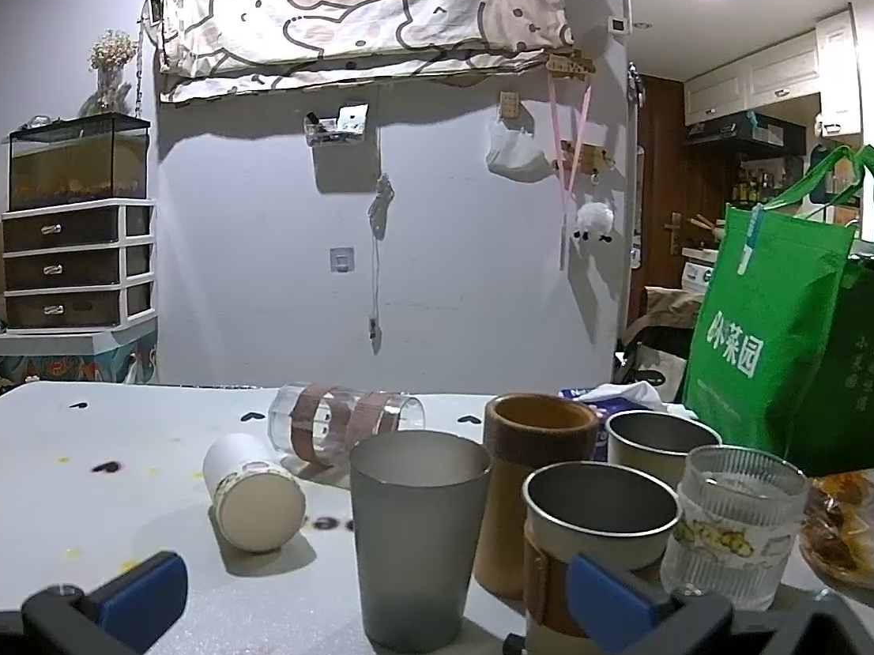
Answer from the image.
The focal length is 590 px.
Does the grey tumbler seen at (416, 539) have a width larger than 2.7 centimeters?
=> Yes.
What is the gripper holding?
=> The gripper's jaws are open and don't appear to be holding anything.
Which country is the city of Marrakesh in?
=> Marrakesh is in Morocco.
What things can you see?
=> I can see several cups, a green bag, a white table, a fish tank, a set of drawers, dried flowers and kitchen cabinets.
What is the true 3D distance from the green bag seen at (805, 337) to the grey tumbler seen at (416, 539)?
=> 37.5 centimeters.
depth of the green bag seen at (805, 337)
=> 39.4 centimeters.
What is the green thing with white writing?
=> It is a shopping bag with handles.
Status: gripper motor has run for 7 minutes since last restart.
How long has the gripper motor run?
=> It has run for 7 minutes since the last restart.
